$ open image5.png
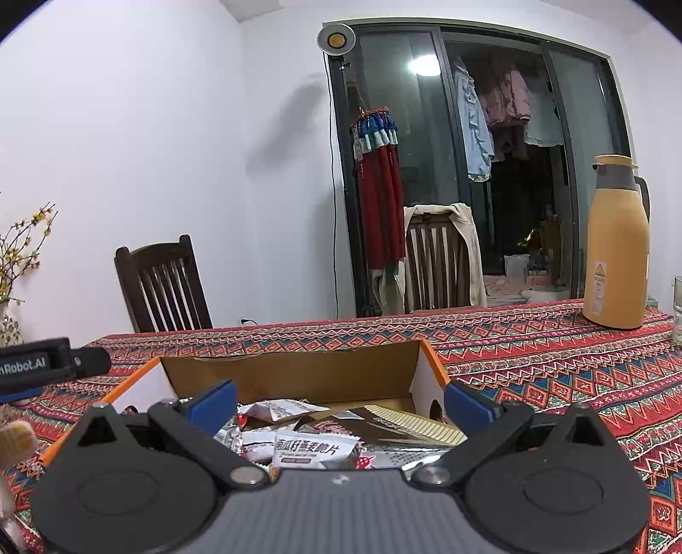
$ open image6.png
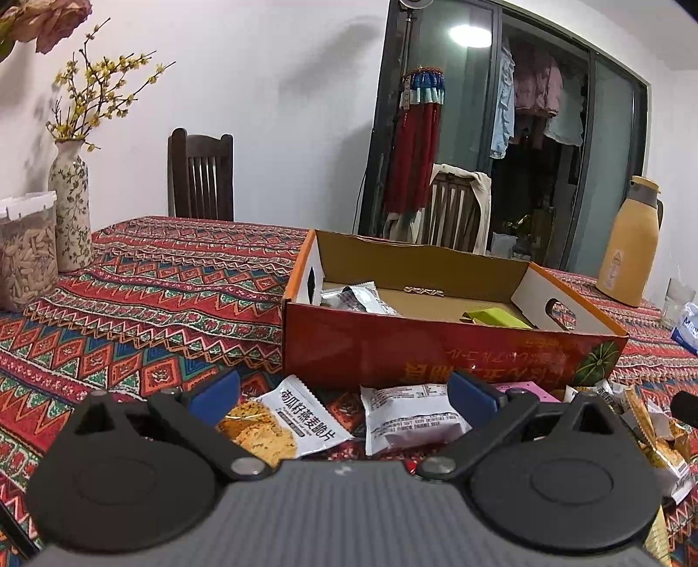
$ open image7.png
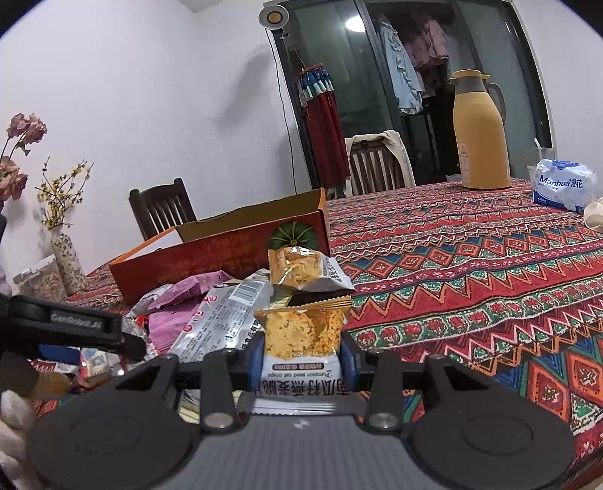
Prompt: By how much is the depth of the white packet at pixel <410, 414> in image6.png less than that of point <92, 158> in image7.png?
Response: 57.4 cm

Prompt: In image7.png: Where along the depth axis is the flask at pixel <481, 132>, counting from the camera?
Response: 50.6 cm

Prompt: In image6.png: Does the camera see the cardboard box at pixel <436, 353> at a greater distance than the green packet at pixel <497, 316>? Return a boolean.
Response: False

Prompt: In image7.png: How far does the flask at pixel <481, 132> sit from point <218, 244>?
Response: 63.1 cm

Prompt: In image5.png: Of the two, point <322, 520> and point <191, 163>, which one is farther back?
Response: Point <191, 163>

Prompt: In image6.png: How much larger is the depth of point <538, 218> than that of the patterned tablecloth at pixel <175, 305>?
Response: 314.3 cm

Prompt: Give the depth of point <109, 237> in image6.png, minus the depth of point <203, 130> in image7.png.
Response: -116.9 cm

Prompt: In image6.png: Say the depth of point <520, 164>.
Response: 314.5 cm

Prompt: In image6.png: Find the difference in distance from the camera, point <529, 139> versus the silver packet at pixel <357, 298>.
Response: 251.6 cm

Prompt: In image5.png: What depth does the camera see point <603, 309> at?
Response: 42.5 cm

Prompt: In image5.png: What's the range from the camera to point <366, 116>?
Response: 129.3 cm

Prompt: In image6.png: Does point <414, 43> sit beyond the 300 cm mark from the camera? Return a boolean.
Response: False

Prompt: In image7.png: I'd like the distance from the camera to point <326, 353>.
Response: 12.3 cm

